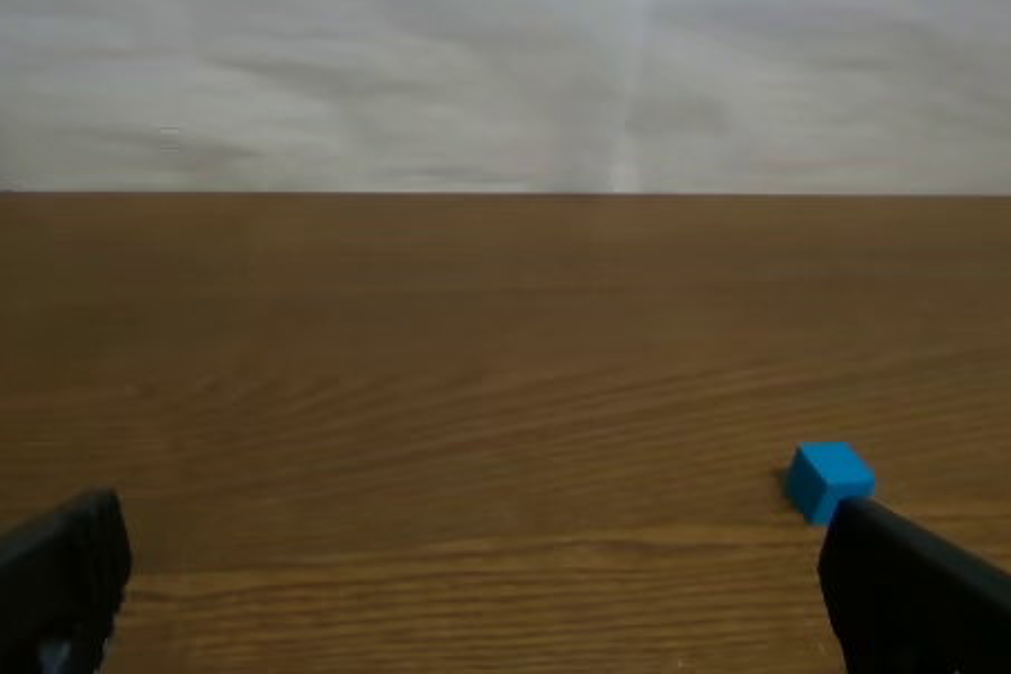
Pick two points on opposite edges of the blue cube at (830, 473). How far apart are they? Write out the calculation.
Physical size ≈ 3.7 cm
Edge pixels: (792, 502), (855, 455)
Size in the image = √((855 - 792)² + (502 - 455)²) = 79 px
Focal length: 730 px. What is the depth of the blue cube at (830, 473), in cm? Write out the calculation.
Depth = focal length · physical size / size in the image = 730 · 3.7 / 79 = 34.2 cm
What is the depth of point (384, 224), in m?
0.592
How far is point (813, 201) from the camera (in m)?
0.707
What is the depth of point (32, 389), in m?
0.385
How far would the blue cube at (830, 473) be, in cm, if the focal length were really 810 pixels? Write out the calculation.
Depth = focal length · physical size / size in the image = 810 · 3.7 / 79 = 37.9 cm
